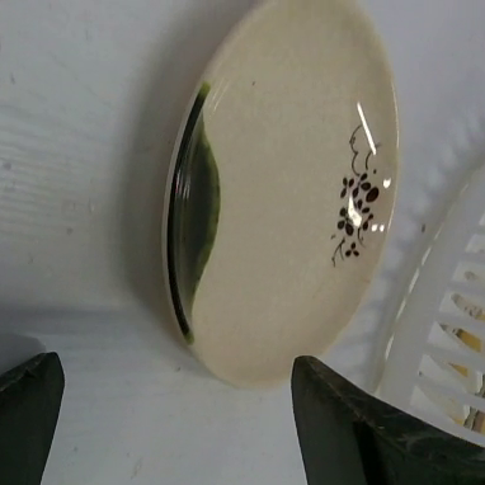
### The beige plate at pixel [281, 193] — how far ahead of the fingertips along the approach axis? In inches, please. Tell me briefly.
Close to 3.3in.

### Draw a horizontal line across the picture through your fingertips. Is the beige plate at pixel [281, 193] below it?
No.

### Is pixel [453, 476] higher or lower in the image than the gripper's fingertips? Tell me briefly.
In the image, pixel [453, 476] appears lower than the gripper's fingertips.

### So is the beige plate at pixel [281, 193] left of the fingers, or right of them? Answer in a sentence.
That's right.

